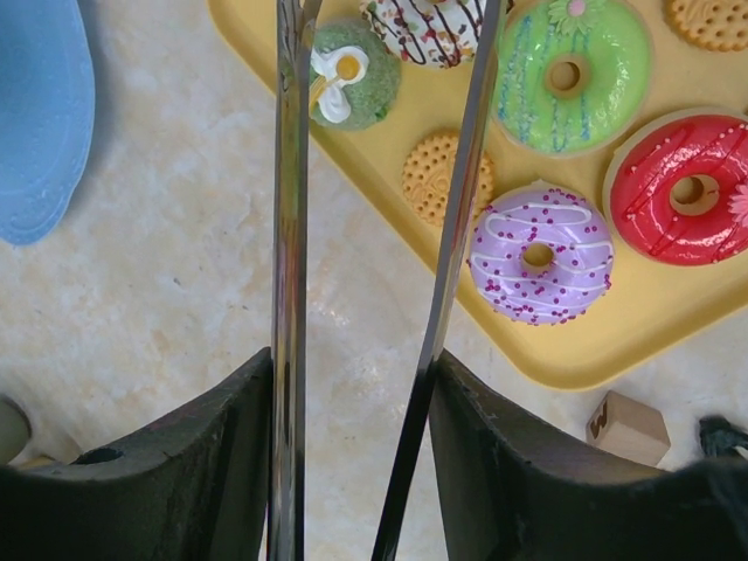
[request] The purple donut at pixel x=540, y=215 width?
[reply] 6.5 centimetres
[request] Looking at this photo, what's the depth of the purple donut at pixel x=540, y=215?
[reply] 23.0 centimetres
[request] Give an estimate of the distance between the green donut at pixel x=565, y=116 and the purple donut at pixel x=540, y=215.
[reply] 4.4 centimetres
